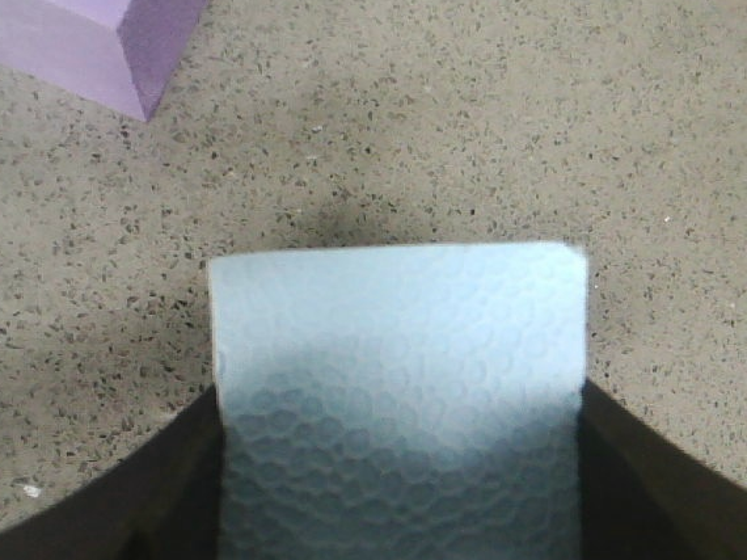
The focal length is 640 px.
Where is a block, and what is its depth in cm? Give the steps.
Location: (399, 383)
Endpoints: (226, 428), (575, 428)
Apparent span = 575 - 226 = 349 px
Physical span ≈ 5.4 cm
Depth = focal length * physical span / apparent span = 640 * 5.4 / 349 = 9.9 cm
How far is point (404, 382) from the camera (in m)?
0.099
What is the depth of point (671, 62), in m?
0.282
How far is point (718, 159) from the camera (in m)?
0.279
